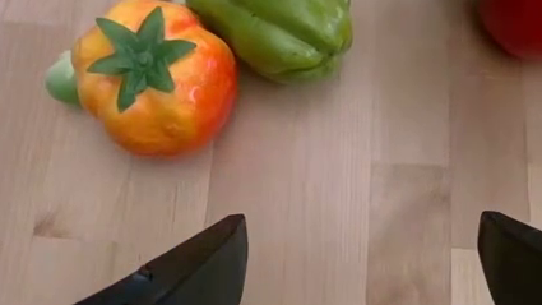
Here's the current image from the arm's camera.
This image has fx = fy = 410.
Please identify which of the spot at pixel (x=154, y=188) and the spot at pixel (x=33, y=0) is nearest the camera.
spot at pixel (x=154, y=188)
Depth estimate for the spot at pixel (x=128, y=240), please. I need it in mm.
242
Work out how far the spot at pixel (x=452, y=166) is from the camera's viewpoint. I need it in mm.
239
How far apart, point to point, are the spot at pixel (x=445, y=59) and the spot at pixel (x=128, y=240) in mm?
219
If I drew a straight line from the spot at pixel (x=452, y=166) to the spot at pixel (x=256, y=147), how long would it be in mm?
117
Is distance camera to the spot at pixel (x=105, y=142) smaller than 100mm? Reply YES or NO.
NO
